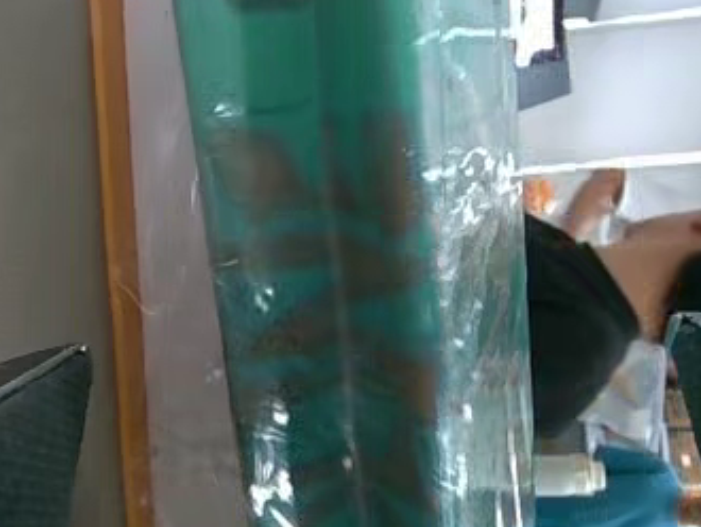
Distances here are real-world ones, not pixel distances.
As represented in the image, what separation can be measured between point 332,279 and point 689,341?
0.050 m

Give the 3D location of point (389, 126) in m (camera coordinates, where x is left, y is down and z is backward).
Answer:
(-0.003, -0.012, -0.073)

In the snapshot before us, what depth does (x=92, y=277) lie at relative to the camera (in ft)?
0.409

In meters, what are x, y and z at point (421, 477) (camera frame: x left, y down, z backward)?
(-0.007, 0.020, -0.079)

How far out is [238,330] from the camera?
0.079 metres

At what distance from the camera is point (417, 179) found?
74 mm

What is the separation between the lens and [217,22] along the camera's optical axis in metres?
0.073

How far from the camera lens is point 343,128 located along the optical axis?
7.3 cm

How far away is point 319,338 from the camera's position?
0.255 feet

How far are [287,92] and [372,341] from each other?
0.023m

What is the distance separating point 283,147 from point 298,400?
2.4cm

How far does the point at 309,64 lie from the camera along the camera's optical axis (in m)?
0.073

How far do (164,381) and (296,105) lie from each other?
5.6 cm

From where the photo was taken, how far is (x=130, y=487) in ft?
0.375

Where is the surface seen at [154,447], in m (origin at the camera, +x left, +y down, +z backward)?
(0.027, 0.026, -0.114)

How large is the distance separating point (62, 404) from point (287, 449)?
0.025 metres

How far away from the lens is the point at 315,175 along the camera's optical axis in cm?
7.5

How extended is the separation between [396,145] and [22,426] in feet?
0.143
